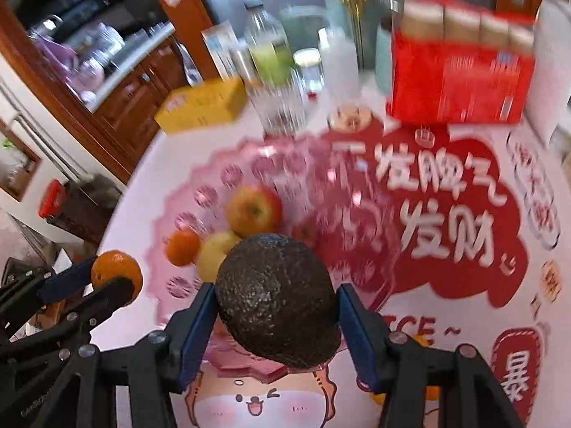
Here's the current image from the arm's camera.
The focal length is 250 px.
### Of the dark avocado located at [274, 290] and the apple located at [254, 210], which has the smaller depth?
dark avocado

### How wide should I open the fingers to get around the dark avocado located at [274, 290] in inches? Digits only.
2.0

